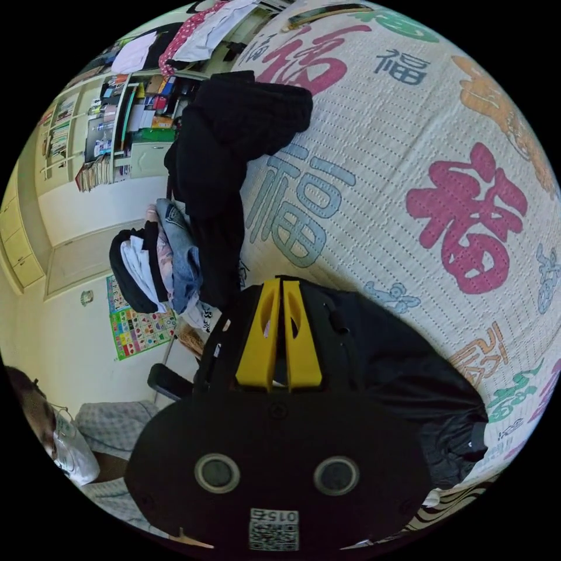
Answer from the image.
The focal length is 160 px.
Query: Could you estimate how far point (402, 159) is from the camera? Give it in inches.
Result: About 3.8 in
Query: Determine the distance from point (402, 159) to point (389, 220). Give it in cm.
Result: About 6.1 cm
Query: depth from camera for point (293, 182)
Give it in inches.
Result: About 7.3 in
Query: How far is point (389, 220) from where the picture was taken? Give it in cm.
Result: About 12.8 cm
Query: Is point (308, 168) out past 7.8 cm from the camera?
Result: Yes
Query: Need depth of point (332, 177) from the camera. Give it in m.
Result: About 0.151 m
